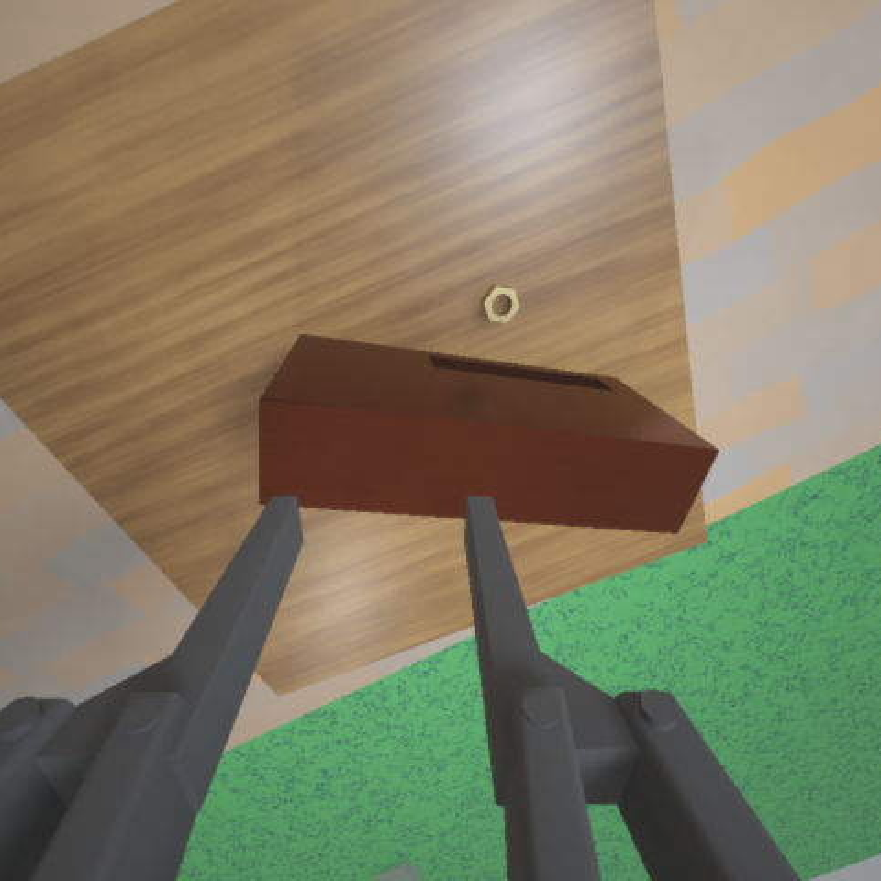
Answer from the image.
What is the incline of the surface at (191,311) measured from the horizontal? About 0°
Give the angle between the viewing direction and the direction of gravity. About 28°
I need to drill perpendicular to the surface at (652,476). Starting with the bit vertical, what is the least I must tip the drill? About 0°
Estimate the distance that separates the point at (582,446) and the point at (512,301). About 9 centimeters
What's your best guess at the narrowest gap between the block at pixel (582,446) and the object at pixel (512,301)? About 2 centimeters
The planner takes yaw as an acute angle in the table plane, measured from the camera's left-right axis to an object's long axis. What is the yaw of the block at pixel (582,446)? About 10°
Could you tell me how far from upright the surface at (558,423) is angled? About 1°
